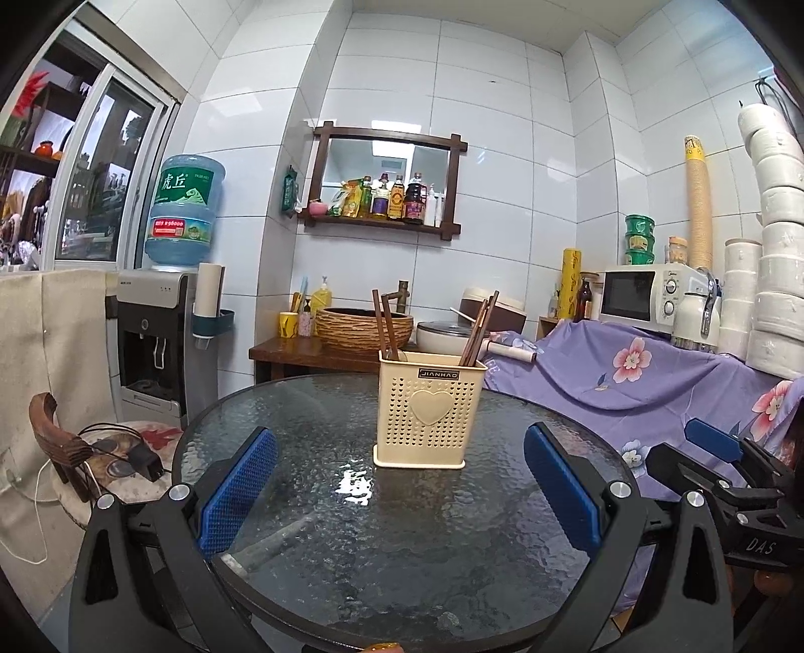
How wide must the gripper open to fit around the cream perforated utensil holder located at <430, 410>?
13.1 centimetres, roughly.

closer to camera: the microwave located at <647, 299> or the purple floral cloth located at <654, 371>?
the purple floral cloth

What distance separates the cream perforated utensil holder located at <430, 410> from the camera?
39.9 centimetres, roughly.

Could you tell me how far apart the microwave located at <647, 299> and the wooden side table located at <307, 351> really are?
That's roughly 127.8 centimetres.

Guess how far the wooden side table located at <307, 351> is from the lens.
Close to 108.2 centimetres.

